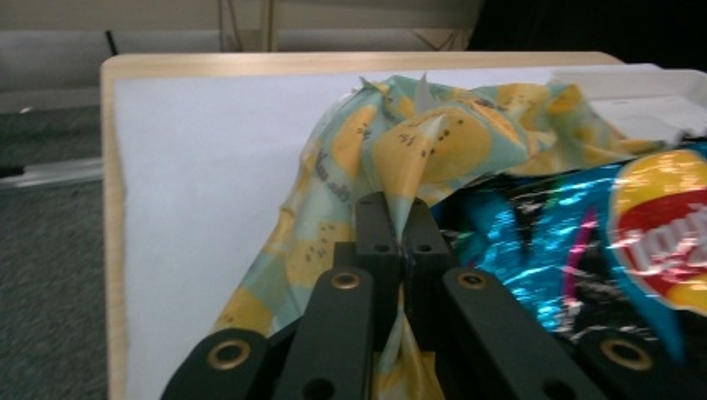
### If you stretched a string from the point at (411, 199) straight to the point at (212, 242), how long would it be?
14.3 cm

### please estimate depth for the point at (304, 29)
141.2 cm

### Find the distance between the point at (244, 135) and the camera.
26.7 cm

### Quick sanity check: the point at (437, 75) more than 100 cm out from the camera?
Nope

